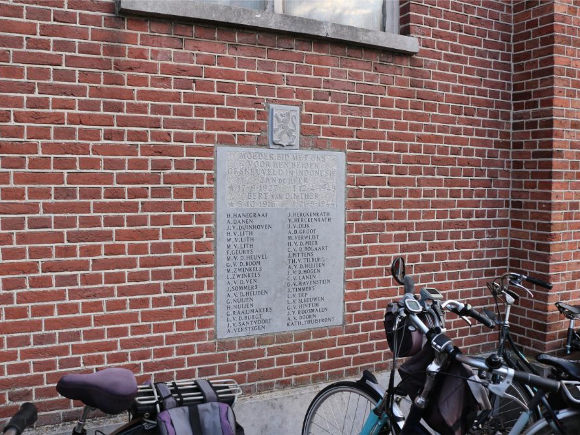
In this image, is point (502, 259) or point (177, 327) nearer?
point (177, 327)

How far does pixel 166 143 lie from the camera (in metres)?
3.66

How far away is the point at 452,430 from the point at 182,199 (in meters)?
2.17

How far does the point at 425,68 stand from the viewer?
467cm

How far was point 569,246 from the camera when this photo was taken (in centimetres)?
506

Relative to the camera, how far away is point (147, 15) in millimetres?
3557

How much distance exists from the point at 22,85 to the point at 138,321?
164 centimetres

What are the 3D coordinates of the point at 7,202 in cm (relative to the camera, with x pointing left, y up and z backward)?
(168, 9, -323)

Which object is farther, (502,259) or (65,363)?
(502,259)

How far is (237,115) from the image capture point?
12.7ft

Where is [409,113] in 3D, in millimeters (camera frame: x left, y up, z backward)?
(-998, 874, -4610)

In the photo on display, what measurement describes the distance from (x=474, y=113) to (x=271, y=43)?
2.08 meters

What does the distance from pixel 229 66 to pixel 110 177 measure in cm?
113

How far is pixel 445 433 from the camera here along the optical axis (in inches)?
108

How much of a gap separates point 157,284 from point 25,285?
804 millimetres

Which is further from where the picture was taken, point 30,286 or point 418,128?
point 418,128

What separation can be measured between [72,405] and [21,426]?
1101mm

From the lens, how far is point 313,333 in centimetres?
424

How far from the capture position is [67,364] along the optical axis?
3422mm

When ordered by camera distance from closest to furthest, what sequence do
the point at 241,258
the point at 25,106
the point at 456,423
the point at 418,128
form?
the point at 456,423 → the point at 25,106 → the point at 241,258 → the point at 418,128

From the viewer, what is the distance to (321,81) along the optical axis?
4209mm

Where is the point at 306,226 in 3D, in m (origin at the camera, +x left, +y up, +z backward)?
(-0.12, -0.07, -4.16)

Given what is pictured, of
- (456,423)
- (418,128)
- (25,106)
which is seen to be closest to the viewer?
(456,423)
